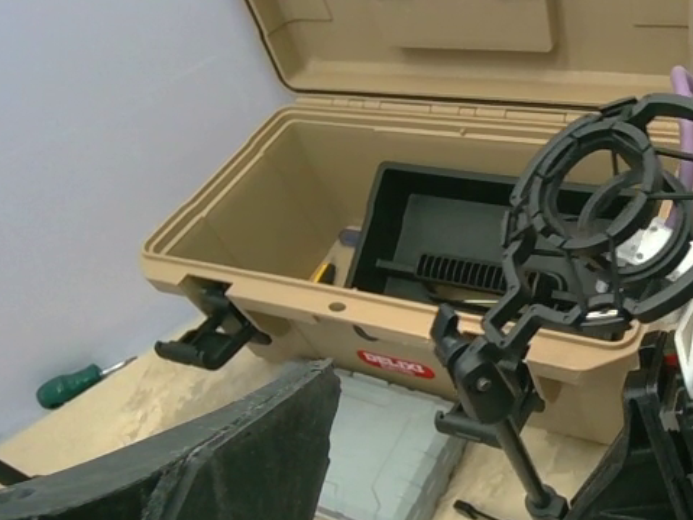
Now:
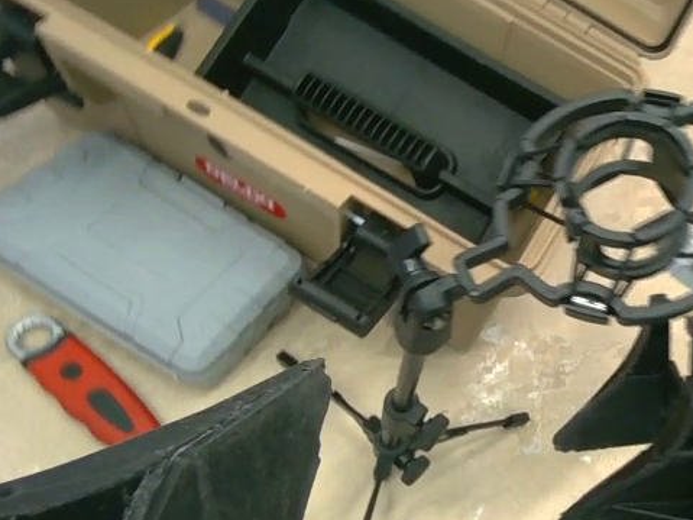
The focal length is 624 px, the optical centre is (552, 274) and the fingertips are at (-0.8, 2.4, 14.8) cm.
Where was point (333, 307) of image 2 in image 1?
[475, 430]
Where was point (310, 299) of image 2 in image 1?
[453, 428]
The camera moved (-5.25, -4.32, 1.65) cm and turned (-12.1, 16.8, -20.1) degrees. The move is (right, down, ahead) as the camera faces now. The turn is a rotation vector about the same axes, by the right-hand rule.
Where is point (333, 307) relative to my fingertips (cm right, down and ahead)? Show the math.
Same point in image 1: (475, 430)
Lens distortion: small
With the camera's turn undone = (475, 430) rotated by (12.1, -16.8, 20.1) degrees = (254, 233)
Parallax in x = 254 - 333 = -79 px
Pixels from centre = 254 - 552 = -298 px
Depth = (focal length * move right - pixels from centre * move ahead) / parallax = (624 * (-5.25) - (-298) * 1.65) / (-79) = (-3276 - (-491.7)) / (-79) = -2784.3 / (-79) = 35.2 cm
Right of the camera = (x - centre x) * depth / focal length = (333 - 552) * 35.2 / 624 = -12.4 cm
Down from the camera = (y - centre y) * depth / focal length = (307 - 274) * 35.2 / 624 = 1.9 cm
Offset = (right, down, depth) - fingertips = (-12.4, 1.9, 35.2) - (-0.8, 2.4, 14.8) = (-11.6, -0.5, 20.4) cm
Between the fingers? no
